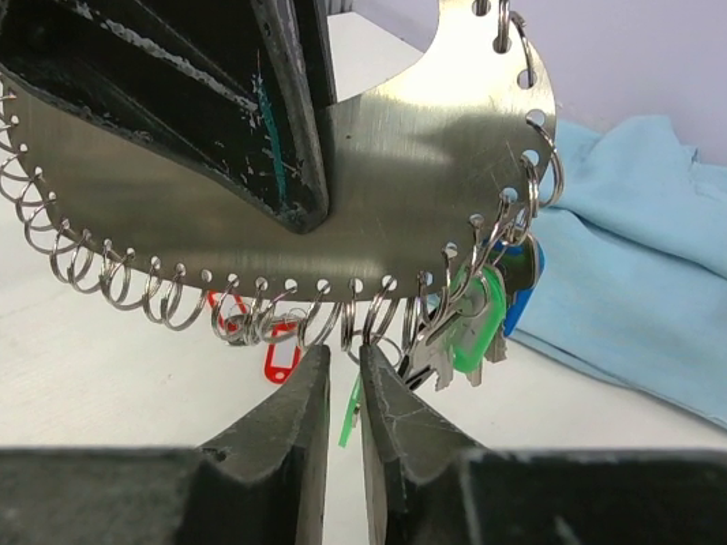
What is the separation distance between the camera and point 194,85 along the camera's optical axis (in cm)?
11.3

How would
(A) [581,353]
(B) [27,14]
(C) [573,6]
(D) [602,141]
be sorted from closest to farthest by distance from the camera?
(B) [27,14], (A) [581,353], (D) [602,141], (C) [573,6]

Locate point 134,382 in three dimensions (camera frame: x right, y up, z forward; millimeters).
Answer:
(-147, -70, 334)

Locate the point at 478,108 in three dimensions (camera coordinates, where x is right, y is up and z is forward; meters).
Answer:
(0.026, 0.038, 0.124)

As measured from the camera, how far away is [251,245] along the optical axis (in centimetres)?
14.9

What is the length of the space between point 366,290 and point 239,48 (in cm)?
6.6

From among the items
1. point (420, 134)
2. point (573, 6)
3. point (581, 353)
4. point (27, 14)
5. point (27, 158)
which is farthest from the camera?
point (573, 6)

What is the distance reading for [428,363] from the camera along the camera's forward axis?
0.476 ft

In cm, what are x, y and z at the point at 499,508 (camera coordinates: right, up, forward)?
(0.8, -1.4, 3.2)

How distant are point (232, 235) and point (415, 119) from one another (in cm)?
6.0

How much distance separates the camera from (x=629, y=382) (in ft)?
1.211

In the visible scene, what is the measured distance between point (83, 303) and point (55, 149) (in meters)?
0.242

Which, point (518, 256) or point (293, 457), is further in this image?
point (518, 256)

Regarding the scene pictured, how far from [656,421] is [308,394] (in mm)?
341

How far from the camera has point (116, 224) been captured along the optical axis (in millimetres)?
163

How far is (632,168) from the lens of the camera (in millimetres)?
467

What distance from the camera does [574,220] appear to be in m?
0.406

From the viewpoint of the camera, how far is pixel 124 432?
0.309 m

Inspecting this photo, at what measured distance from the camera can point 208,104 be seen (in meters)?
0.116

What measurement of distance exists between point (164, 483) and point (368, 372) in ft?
0.295

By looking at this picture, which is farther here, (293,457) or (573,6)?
(573,6)

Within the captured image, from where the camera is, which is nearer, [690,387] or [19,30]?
[19,30]

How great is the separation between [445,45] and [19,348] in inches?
13.52
